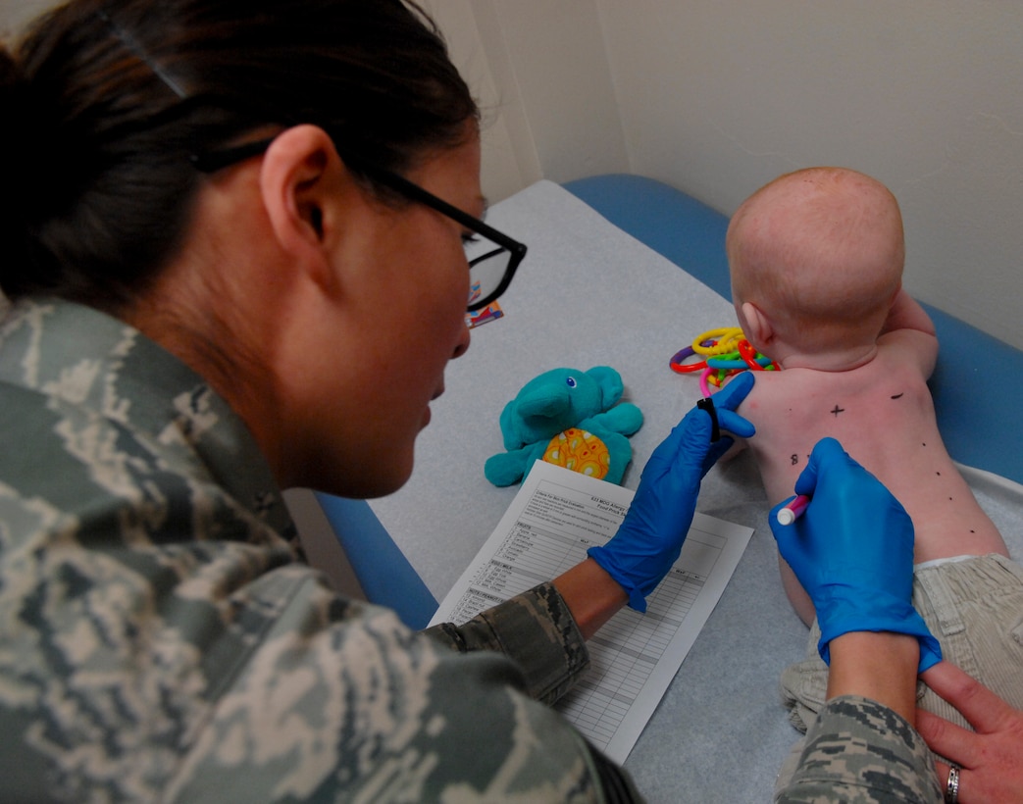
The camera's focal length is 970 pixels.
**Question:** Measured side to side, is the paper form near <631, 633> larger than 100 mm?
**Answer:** yep

